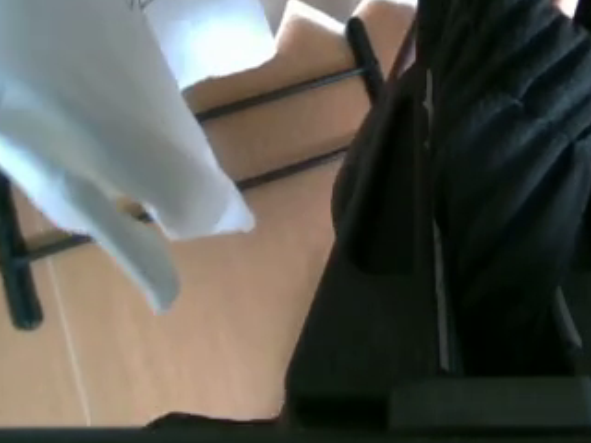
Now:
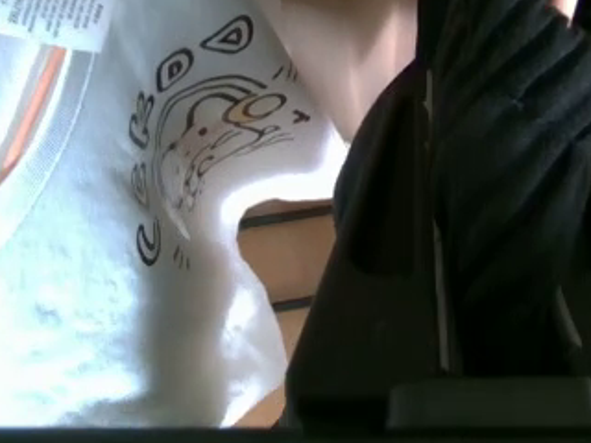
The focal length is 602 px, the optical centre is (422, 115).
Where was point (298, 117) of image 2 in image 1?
out of view
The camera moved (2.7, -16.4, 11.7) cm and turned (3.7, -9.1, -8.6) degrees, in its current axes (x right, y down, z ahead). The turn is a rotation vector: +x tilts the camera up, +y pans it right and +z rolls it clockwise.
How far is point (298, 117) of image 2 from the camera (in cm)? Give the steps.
Same point in image 1: out of view, so can't triangulate
Depth ≈ 53.3 cm
